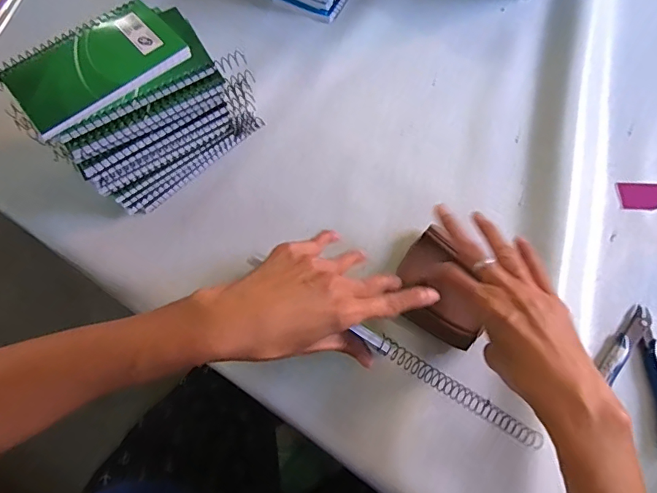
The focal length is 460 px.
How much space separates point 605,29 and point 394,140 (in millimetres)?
301

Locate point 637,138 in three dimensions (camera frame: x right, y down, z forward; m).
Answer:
(0.334, -0.119, 0.510)

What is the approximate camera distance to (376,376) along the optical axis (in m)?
0.408

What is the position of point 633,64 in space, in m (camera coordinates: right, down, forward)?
(0.351, -0.212, 0.532)

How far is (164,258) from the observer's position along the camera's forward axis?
455 mm

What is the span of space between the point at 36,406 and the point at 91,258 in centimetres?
19.0

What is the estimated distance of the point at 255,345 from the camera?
31.0cm

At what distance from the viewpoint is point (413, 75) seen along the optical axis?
0.523 meters

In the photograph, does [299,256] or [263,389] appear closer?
[299,256]

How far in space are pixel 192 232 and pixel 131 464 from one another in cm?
27.9

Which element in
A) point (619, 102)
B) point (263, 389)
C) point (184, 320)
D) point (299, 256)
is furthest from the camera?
point (619, 102)

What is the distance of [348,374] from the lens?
40.5 centimetres

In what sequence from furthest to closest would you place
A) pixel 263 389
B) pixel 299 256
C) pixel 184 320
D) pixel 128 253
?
pixel 128 253
pixel 263 389
pixel 299 256
pixel 184 320

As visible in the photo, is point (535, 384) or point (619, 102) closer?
point (535, 384)

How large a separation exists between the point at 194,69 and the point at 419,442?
35.5 cm

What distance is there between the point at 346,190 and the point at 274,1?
0.282 meters

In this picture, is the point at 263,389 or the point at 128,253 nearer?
the point at 263,389

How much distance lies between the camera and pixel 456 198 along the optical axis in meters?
0.478

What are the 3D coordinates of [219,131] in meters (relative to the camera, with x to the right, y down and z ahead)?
(-0.105, -0.110, 0.427)

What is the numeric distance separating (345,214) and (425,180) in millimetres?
95

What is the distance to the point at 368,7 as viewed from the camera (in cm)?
55.8

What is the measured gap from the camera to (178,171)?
1.460 feet

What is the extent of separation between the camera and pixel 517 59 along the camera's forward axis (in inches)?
20.93
